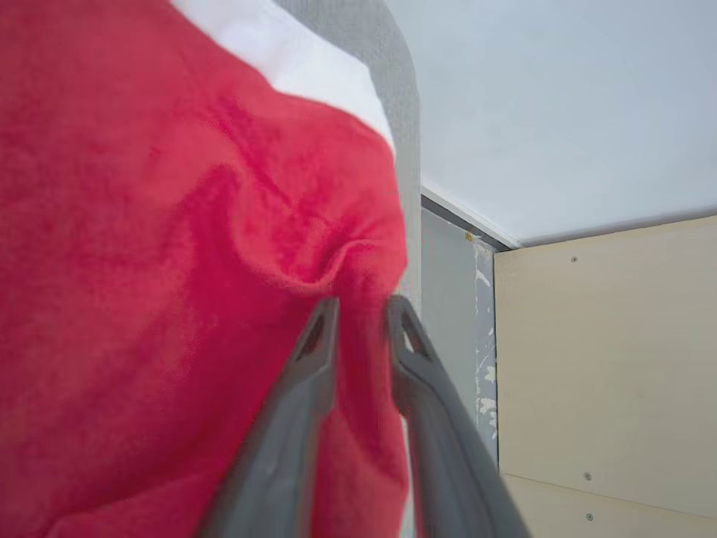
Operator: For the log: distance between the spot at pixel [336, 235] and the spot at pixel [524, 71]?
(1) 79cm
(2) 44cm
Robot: 2
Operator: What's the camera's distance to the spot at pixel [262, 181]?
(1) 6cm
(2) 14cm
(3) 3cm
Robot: 2
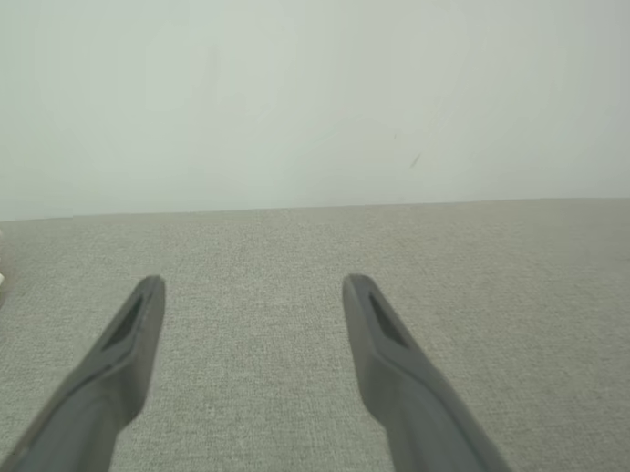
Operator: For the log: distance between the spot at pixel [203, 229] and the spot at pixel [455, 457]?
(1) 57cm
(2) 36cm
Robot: 2
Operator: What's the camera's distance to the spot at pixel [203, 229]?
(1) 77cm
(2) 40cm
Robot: 2
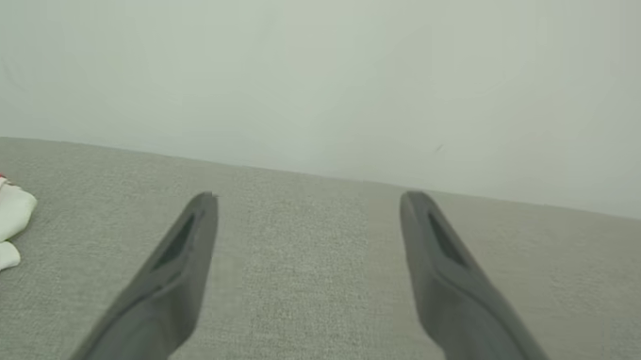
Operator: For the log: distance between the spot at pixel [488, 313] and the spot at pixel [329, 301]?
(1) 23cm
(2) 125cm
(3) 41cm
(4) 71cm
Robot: 1
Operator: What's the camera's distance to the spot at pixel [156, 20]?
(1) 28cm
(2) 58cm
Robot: 2
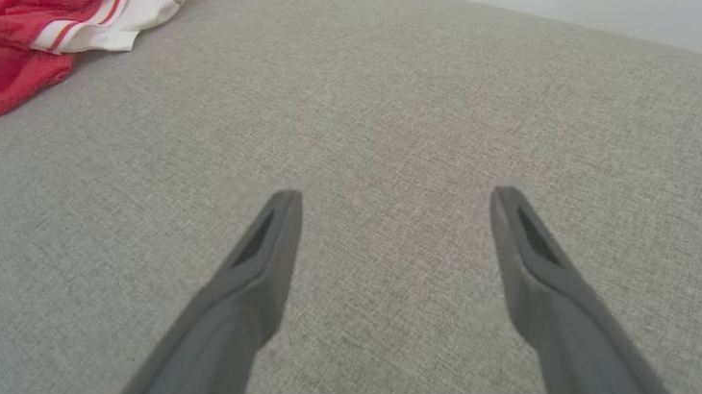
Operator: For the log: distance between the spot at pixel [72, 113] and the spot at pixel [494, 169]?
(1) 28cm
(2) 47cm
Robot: 1
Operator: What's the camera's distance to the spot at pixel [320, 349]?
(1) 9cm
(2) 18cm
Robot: 2
